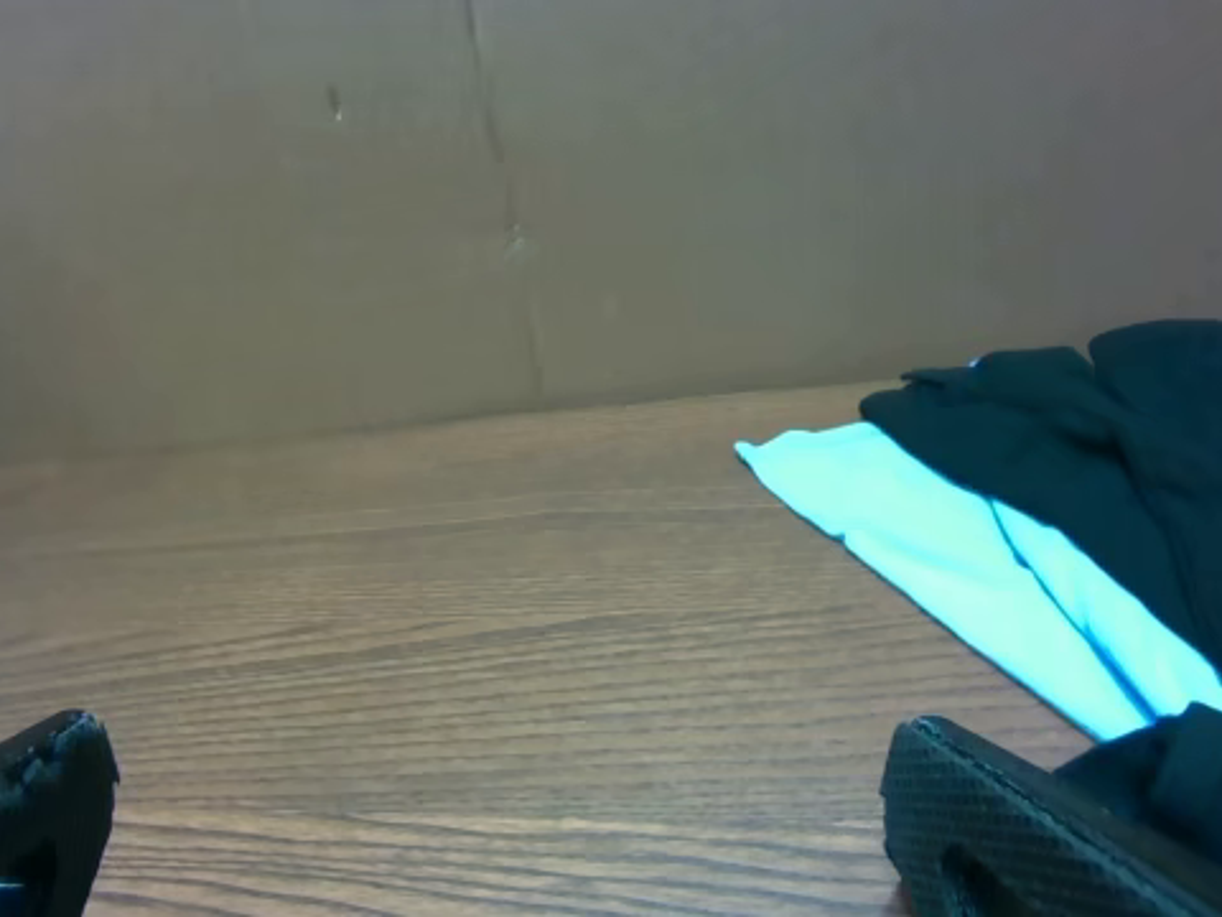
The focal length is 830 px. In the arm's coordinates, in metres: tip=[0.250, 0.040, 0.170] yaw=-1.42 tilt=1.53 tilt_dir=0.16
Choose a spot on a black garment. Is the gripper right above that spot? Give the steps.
Black garment: at (1146, 444)
Where the gripper would land: below the image
Offset right in the image ≈ 0.290 m
Offset up in the image ≈ 0.290 m
Image right, in the arm's axes = (cos(yaw), sin(yaw)) = (cos(-1.42), sin(-1.42)) = (0.150, -0.989)
Image up, in the arm's axes = (-sin(yaw), cos(yaw)) = (0.989, 0.150)
Move = offset right × image right + offset up × image up = 0.290 × (0.150, -0.989) + 0.290 × (0.989, 0.150) = (0.330, -0.243) m
Goal = tip + move = (0.250, 0.040) + (0.330, -0.243) = (0.580, -0.203) m
Distance to move = √(0.330² + (-0.243)²) = 0.410 m
Lined up (within 0.02 m)? 0.410 ≥ 0.02, so no
